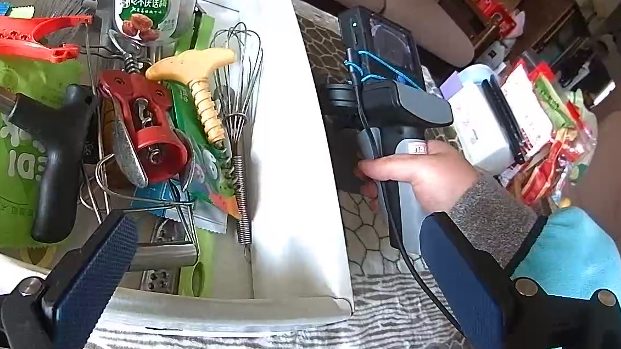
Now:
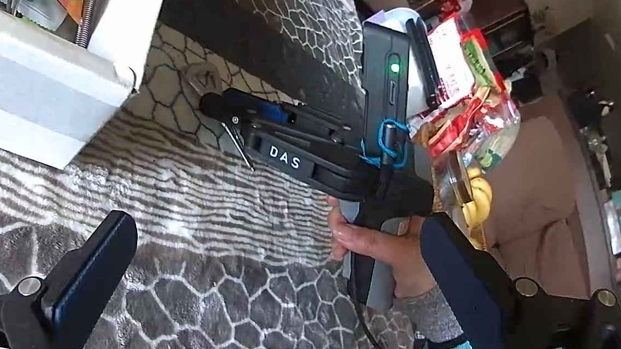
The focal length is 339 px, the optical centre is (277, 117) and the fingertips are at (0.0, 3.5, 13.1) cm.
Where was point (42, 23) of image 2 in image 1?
[211, 229]
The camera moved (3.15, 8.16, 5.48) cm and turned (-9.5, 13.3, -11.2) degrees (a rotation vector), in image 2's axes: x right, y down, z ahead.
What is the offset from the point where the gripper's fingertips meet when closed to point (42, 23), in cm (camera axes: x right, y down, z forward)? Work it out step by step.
In image 1: (211, 229)
Lens distortion: too large to triangulate
Depth by eye ≈ 16.0 cm
Right of the camera ≈ -14.0 cm
Down from the camera ≈ -5.5 cm
From the fingertips = (right, down, depth) - fingertips = (-14.0, -5.5, 16.0) - (0.0, 3.5, 13.1) = (-14.0, -9.0, 2.9) cm
Would closing now pinch that exact spot? no
